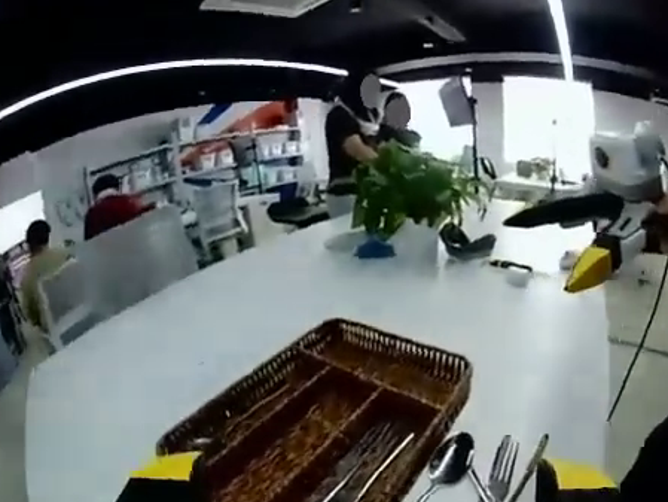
Estimate depth: the counter at (255,318).
A) 3076 mm B) 1834 mm C) 652 mm D) 1093 mm
Answer: C
How far off is the surface at (412,382) from whoever took this picture?
A) 38 mm B) 395 mm C) 181 mm D) 83 mm
Answer: B
Which lies at the greater depth: the surface at (545,411) or the surface at (537,119)?
A) the surface at (537,119) B) the surface at (545,411)
Answer: A
Distance of the surface at (429,379) from the lens?
A) 240 mm B) 394 mm
Answer: B
